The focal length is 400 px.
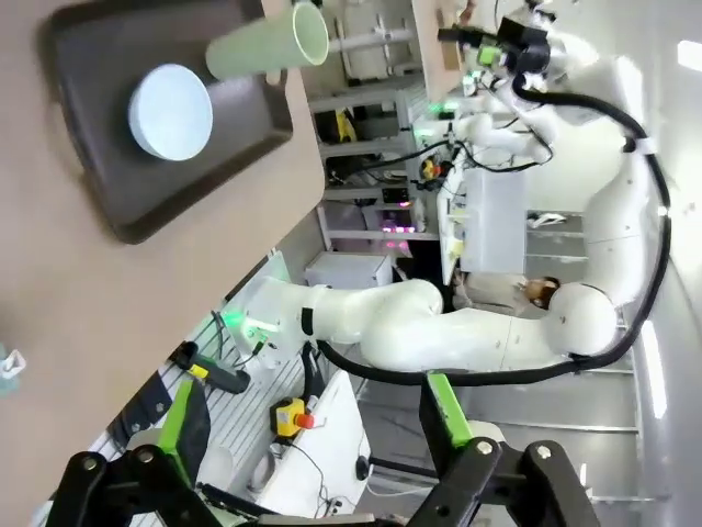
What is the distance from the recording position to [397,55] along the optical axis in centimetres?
369.0

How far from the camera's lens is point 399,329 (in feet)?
2.18

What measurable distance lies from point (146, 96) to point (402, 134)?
185.2 centimetres

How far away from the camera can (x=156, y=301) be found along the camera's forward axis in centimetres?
46.9

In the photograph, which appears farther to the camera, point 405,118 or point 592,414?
point 592,414

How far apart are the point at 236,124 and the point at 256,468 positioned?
2.558 feet

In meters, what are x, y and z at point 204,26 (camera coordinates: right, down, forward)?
(-0.200, -0.355, 0.479)

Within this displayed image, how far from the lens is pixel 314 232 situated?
2607mm

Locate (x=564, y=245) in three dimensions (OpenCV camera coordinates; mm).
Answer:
(2548, -305, 4092)

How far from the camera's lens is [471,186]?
224.1 cm

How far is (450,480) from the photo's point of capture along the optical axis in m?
0.09

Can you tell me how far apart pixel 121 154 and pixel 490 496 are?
1.544 feet

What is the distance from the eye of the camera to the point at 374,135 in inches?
99.72

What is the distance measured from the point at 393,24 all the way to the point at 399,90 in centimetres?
148.5

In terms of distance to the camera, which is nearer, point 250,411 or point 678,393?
point 250,411

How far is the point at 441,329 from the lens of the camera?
685mm

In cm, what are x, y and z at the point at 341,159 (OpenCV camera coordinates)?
(-0.6, -69.5, 240.5)

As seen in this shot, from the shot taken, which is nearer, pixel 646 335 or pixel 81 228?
pixel 81 228

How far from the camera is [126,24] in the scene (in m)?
0.37

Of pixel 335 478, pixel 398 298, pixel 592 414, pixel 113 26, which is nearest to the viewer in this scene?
pixel 113 26

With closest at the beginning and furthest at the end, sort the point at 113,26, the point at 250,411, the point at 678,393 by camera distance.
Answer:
the point at 113,26, the point at 250,411, the point at 678,393

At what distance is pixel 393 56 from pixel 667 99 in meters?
2.67

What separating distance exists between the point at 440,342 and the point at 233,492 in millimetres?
591
